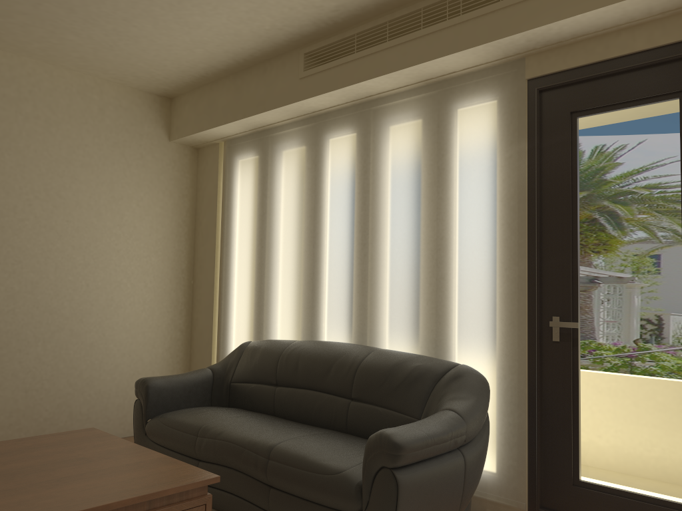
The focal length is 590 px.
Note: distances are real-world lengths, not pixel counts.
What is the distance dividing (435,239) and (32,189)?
309 cm

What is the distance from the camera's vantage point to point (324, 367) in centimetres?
367

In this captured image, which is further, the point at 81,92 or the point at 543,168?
the point at 81,92

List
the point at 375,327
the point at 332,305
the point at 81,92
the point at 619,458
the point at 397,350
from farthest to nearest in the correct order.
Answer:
the point at 81,92 > the point at 332,305 > the point at 375,327 > the point at 397,350 > the point at 619,458

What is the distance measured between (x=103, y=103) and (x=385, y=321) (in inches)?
120

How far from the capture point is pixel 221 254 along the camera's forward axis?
5.23 m

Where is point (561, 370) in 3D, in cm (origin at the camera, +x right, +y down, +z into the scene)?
(116, 61, 311)

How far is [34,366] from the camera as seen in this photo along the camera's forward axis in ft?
14.7

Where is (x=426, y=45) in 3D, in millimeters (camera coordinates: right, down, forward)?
(499, -1226, 3446)

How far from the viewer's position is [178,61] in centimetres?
453

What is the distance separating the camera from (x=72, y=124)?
4755 mm

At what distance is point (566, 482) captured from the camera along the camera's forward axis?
305 centimetres

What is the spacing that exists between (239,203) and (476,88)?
2.35 meters

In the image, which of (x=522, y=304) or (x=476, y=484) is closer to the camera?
(x=476, y=484)

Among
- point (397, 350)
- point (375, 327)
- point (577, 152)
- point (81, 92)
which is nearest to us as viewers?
point (577, 152)

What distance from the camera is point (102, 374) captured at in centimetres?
487

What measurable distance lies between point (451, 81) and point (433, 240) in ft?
3.24

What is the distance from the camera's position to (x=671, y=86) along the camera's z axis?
2829 millimetres

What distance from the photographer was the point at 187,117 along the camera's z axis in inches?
205

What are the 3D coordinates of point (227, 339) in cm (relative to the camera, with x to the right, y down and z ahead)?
(-97, 72, 506)

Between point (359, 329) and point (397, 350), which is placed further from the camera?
point (359, 329)

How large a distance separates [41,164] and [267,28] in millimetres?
2100

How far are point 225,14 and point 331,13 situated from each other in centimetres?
68
